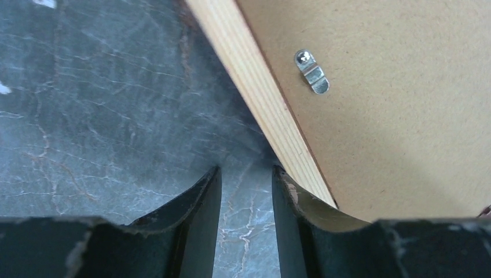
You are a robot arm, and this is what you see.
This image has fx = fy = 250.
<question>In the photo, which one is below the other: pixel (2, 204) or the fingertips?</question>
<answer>Pixel (2, 204).</answer>
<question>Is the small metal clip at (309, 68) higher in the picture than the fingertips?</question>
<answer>Yes.</answer>
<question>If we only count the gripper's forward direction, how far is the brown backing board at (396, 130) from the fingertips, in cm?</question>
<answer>1.9 cm.</answer>
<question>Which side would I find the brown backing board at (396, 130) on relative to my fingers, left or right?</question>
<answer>Right.</answer>
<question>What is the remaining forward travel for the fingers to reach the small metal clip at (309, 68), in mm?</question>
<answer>26 mm.</answer>
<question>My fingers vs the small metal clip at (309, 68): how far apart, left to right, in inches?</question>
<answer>1.3 in to the right.</answer>
